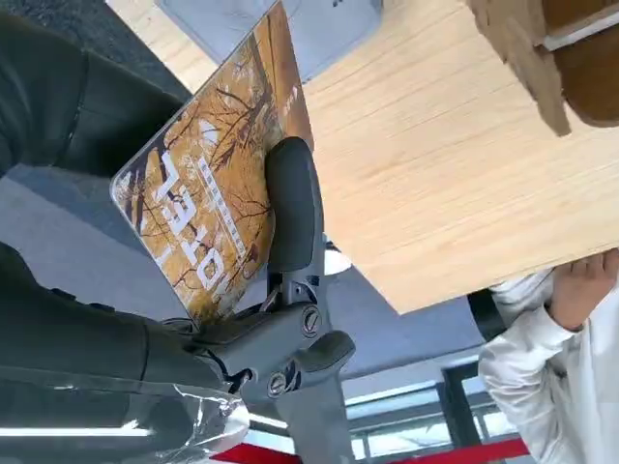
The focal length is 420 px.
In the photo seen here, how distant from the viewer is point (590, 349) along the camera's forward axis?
0.801 m

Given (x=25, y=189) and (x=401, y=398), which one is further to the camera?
(x=401, y=398)

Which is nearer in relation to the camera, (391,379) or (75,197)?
(75,197)

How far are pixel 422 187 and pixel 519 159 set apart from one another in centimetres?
8.3

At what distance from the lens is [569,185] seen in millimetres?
411

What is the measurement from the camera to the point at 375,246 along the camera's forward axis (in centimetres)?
45.5

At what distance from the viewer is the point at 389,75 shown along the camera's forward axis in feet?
0.923

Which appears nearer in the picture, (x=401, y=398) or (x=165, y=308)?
(x=165, y=308)

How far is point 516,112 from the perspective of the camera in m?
0.325

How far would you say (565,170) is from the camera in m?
0.391

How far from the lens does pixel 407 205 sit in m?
0.402

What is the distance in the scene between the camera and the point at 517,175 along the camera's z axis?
1.276 feet

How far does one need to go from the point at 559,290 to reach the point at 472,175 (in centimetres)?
56.1

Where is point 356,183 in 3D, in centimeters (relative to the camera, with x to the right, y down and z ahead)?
(3.9, -4.2, 36.5)

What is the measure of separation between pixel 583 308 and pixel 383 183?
63.0 centimetres

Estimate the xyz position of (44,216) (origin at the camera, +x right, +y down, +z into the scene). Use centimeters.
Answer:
(-96.1, -5.8, 143.8)

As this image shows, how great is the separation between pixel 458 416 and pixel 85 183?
3101mm

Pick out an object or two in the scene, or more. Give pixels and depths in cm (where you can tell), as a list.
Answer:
- card (206, 203)
- sensor (305, 24): 21.3 cm
